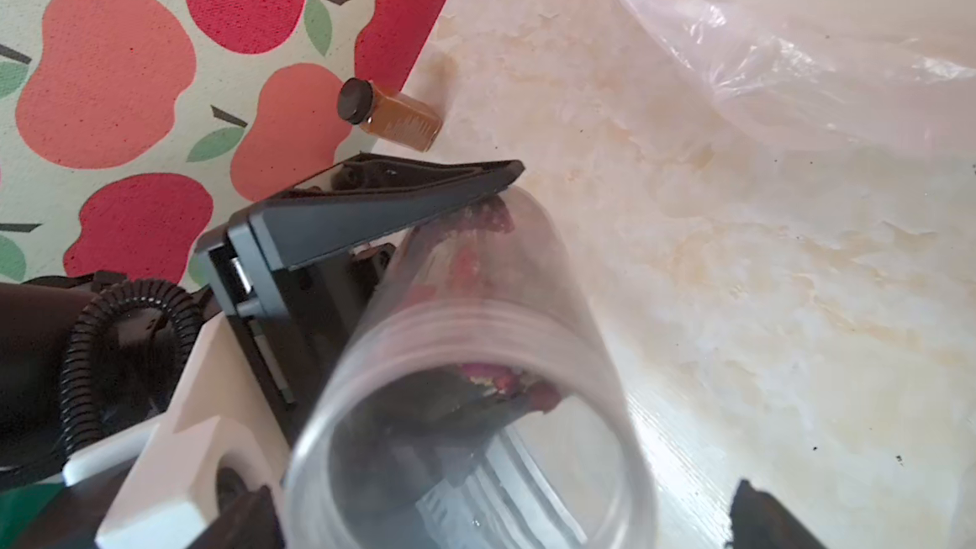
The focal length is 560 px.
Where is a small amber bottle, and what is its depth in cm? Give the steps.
Pixel: (385, 112)
Endpoints: (339, 95), (437, 134)
Span in pixels = sqrt((437 - 339)^2 + (134 - 95)^2) = 105 px
True span: about 11.3 cm
Depth = focal length * true span / span in pixels = 560 * 11.3 / 105 = 60.3 cm
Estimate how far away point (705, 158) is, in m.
0.430
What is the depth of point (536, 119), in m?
0.546
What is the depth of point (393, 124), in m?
0.595
